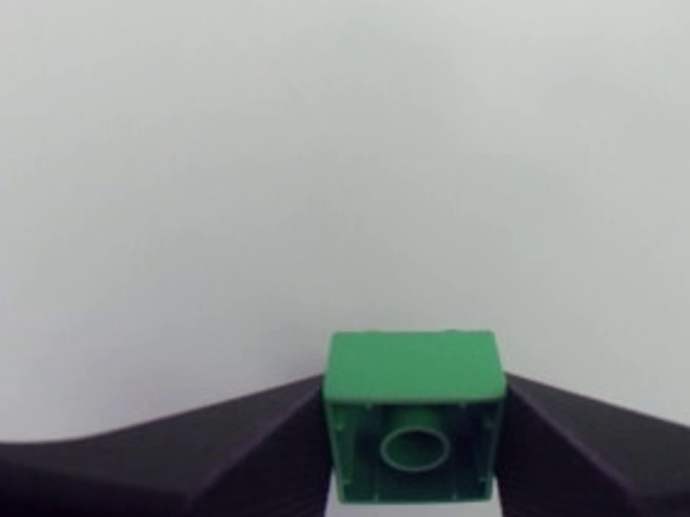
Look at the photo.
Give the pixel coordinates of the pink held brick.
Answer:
There isn't a pink held brick in this view.
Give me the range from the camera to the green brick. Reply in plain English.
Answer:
The green brick appears at a camera distance of 94 mm.
